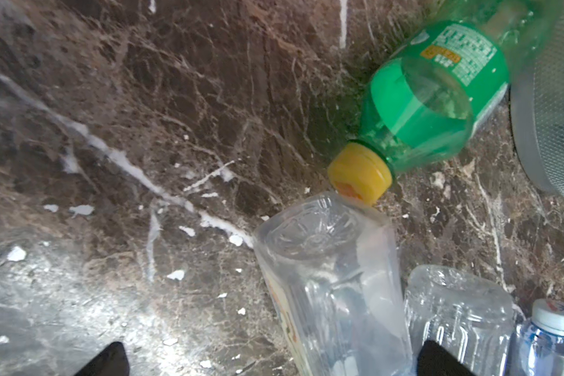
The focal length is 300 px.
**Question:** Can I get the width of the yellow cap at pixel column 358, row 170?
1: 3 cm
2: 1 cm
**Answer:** 1

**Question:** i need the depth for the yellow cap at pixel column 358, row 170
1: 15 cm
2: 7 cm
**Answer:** 1

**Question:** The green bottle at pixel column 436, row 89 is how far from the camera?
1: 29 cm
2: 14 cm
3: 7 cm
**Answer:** 2

